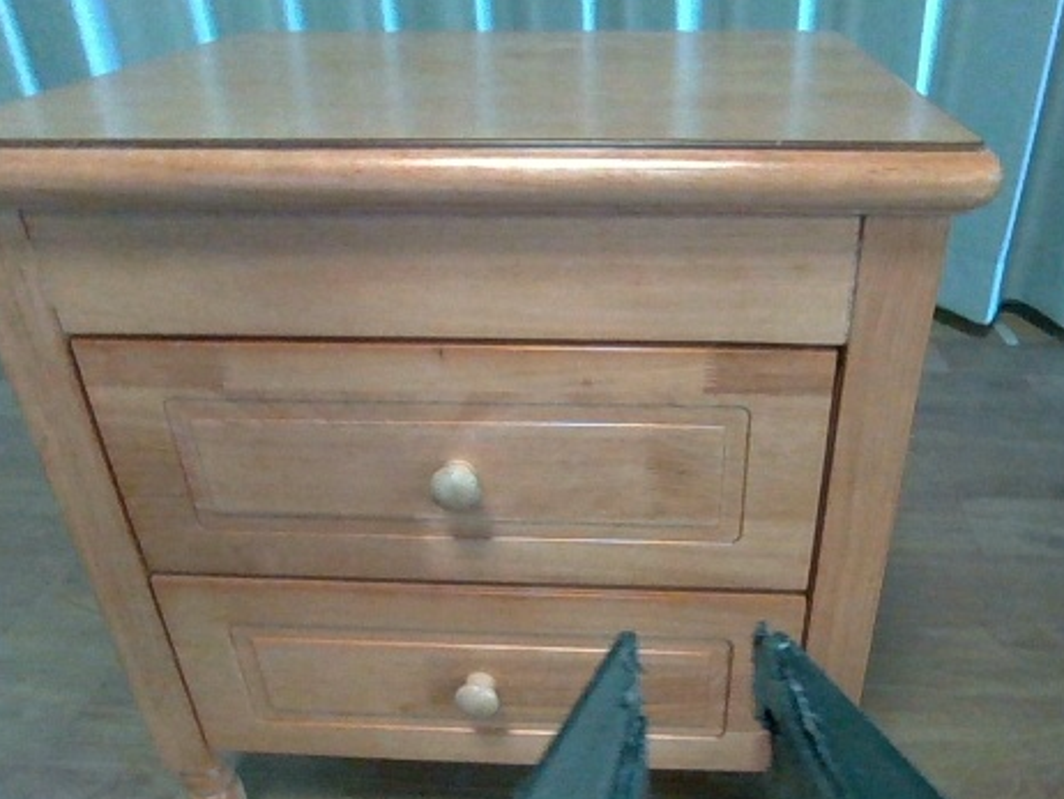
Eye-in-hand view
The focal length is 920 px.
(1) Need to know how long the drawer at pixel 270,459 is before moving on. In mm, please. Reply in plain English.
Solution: Tip to tip, the drawer at pixel 270,459 measures about 368 mm.
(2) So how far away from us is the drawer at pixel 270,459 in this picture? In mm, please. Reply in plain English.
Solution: Seen from the camera, the drawer at pixel 270,459 lies at a depth of 473 mm.
